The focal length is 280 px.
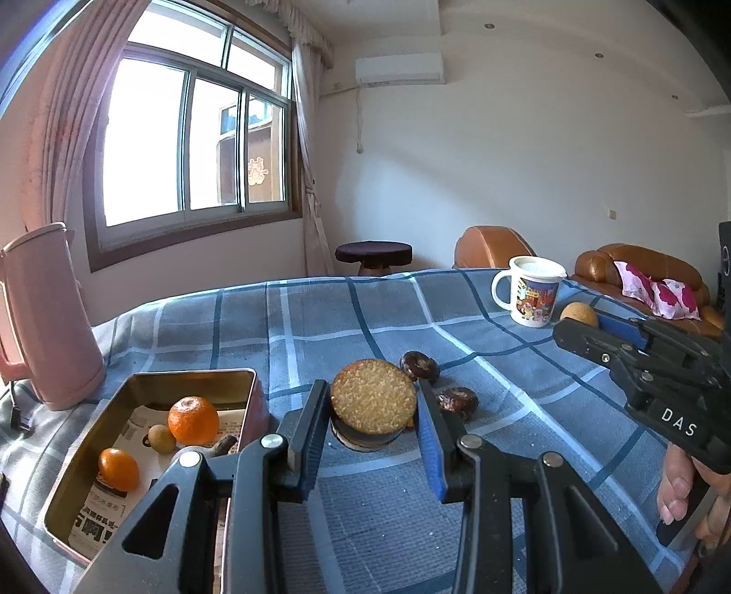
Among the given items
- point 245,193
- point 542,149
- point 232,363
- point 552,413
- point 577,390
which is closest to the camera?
point 552,413

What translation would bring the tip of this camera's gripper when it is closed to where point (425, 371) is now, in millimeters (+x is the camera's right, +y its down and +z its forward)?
(57, 21, 140)

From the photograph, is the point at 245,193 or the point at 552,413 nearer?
the point at 552,413

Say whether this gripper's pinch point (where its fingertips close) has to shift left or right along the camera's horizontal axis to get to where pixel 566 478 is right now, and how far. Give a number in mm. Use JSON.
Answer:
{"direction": "right", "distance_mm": 55}

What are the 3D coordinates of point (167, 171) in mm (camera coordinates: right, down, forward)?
(-1029, -741, 1027)

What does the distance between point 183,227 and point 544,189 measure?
2761 millimetres

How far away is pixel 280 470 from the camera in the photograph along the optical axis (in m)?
0.069

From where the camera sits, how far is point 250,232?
168.2cm

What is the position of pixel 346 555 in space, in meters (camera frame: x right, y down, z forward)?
(-0.013, 0.139, 0.118)

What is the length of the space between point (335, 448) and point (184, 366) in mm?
235

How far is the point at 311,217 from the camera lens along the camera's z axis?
234.7 cm

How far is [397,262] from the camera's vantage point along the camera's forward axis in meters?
2.147

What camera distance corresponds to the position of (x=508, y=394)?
24.9 centimetres

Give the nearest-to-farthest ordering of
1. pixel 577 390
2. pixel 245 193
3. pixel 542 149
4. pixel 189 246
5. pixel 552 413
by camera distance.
pixel 552 413 < pixel 577 390 < pixel 189 246 < pixel 245 193 < pixel 542 149

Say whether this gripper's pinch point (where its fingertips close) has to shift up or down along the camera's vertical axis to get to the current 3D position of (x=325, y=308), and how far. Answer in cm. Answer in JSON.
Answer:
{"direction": "up", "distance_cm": 4.5}

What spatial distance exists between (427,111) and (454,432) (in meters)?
2.715

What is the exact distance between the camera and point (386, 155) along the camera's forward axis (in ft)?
7.396

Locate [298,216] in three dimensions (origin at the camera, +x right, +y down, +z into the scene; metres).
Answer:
(-0.602, -0.850, 2.265)

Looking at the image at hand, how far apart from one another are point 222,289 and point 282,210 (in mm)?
1904

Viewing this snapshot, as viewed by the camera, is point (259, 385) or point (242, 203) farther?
point (242, 203)

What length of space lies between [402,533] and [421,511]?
0.069 feet

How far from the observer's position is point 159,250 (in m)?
0.995

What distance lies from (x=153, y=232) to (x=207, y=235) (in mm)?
343

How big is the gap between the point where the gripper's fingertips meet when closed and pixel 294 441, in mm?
57

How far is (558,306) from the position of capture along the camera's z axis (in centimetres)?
42.2

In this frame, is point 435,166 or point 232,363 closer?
point 232,363

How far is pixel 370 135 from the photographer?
220.8 cm
